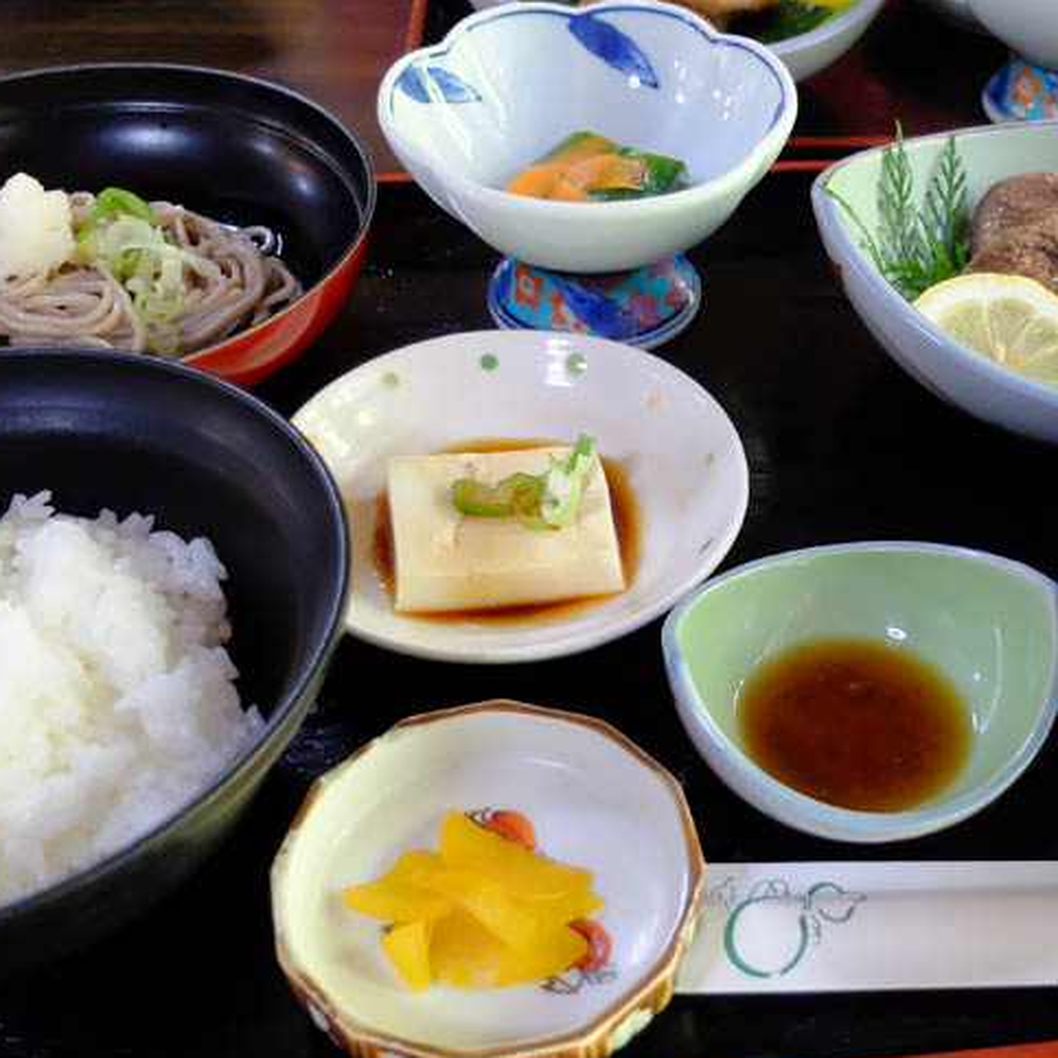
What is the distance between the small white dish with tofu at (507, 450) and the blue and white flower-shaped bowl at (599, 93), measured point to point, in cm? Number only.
12.7
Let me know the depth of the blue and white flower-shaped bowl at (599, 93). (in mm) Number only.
460
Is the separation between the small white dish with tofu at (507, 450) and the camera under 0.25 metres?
no
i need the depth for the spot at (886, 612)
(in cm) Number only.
36.1
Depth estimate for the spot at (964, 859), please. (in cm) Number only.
32.2
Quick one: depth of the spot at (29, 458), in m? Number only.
0.337
